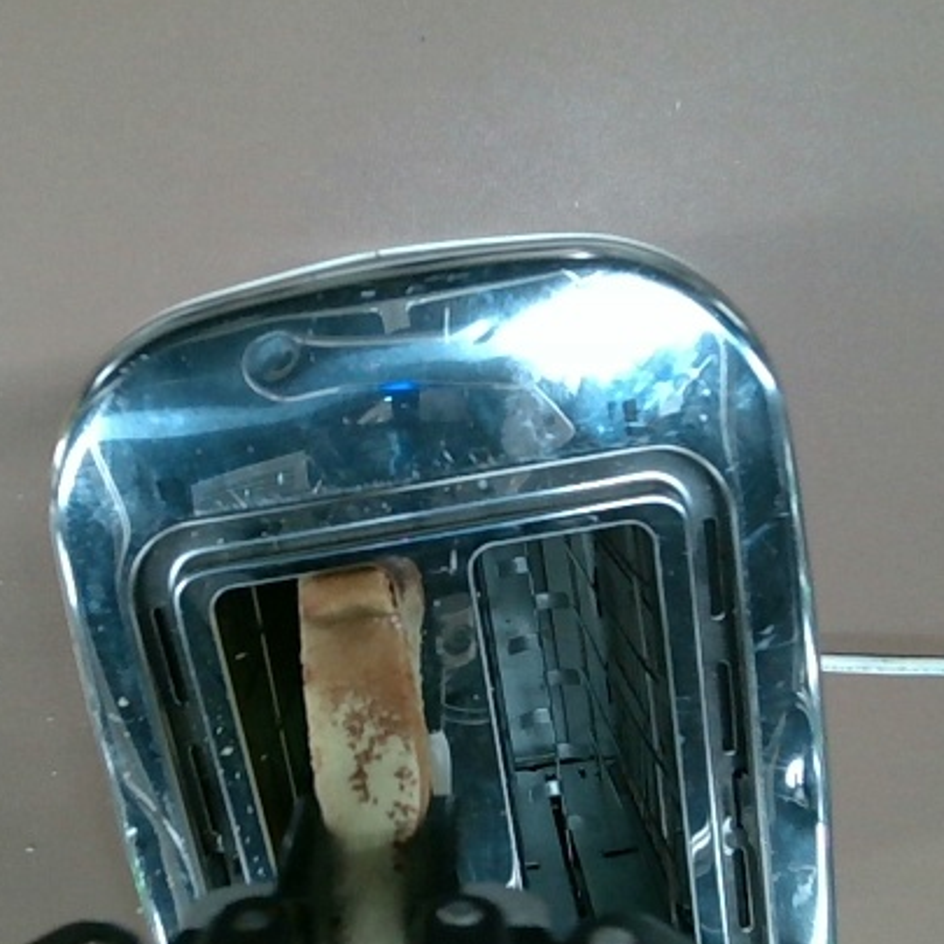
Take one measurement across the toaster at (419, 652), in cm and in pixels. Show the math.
True span ~ 14.9 cm
Edges: (84, 682), (811, 617)
Apparent span = sqrt((811 - 84)**2 + (682 - 617)**2) = 730 px
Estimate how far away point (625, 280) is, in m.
0.167
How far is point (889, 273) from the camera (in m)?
0.340
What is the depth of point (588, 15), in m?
0.316
